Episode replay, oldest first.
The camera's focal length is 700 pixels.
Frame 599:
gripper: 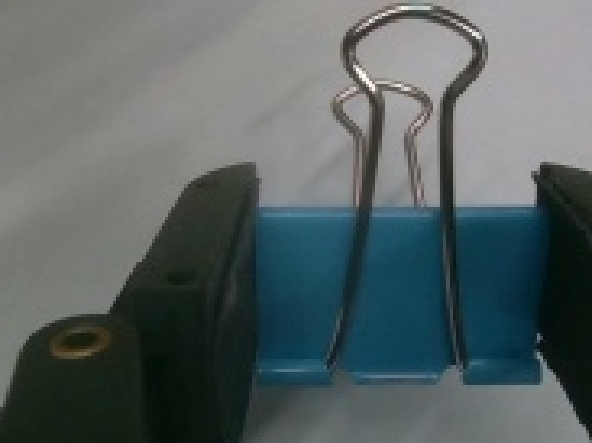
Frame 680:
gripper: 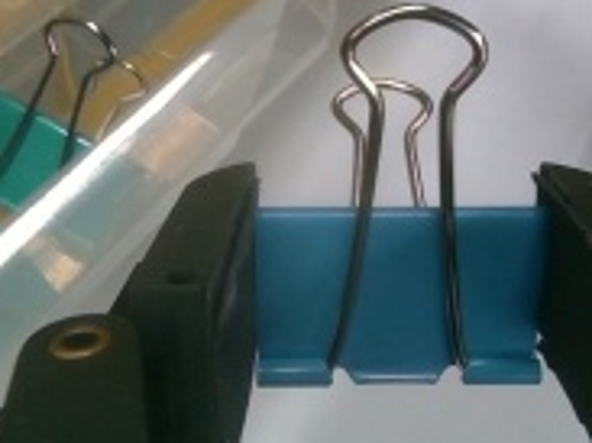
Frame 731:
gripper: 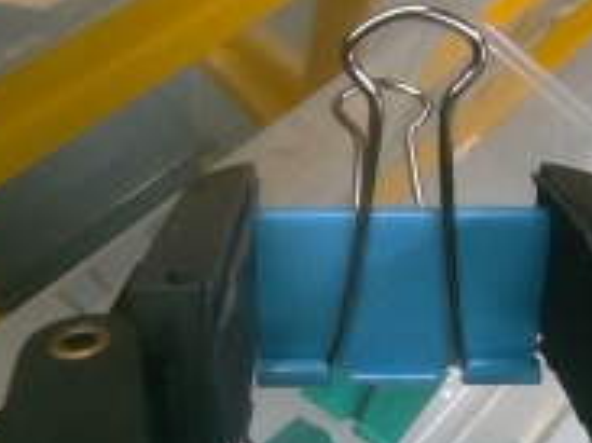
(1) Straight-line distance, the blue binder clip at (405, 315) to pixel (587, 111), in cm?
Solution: 6.2 centimetres.
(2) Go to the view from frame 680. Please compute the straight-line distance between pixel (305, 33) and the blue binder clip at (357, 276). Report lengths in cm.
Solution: 6.9 centimetres.
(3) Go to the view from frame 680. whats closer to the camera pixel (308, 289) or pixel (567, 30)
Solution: Pixel (308, 289).
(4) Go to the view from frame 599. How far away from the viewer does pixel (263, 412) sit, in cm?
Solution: 12.3 centimetres.
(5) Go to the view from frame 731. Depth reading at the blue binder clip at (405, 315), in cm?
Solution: 8.8 centimetres.
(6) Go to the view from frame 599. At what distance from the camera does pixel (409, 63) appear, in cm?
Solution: 15.8 centimetres.
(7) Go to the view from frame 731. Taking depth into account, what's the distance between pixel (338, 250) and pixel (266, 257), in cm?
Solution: 0.9 centimetres.
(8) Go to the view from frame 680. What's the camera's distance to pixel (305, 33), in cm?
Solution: 14.0 centimetres.
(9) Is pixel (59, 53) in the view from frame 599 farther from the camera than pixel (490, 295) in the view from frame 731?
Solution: Yes.
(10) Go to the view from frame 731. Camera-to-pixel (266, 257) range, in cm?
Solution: 8.9 centimetres.
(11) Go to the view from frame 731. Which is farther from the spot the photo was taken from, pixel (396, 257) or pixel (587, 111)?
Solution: Pixel (587, 111).
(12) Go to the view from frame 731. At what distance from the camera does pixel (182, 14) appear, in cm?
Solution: 11.2 centimetres.
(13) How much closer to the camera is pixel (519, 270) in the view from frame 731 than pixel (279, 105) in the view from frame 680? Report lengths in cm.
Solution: 26.3 centimetres.
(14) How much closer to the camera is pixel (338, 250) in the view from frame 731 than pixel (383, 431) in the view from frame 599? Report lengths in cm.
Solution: 3.8 centimetres.
